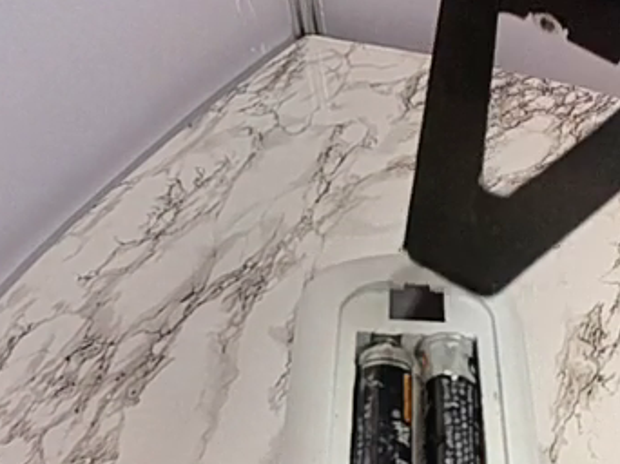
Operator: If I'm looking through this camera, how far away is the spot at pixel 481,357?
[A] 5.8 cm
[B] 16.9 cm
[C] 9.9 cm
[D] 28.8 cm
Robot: C
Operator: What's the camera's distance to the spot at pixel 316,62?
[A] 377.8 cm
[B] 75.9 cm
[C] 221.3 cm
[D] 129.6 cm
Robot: B
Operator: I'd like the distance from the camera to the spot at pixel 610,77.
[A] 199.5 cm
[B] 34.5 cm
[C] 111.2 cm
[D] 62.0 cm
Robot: D
